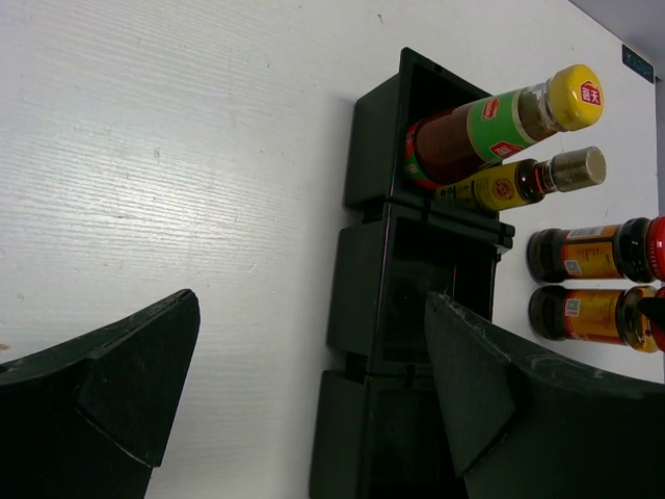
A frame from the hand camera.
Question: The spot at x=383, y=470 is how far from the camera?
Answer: Looks like 36 cm.

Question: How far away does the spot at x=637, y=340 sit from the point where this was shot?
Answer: 39 cm or so.

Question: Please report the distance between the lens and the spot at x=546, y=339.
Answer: About 49 cm.

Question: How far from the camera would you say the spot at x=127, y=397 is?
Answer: 10 cm from the camera.

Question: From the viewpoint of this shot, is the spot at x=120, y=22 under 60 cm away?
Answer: yes

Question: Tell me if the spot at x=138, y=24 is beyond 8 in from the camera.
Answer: yes

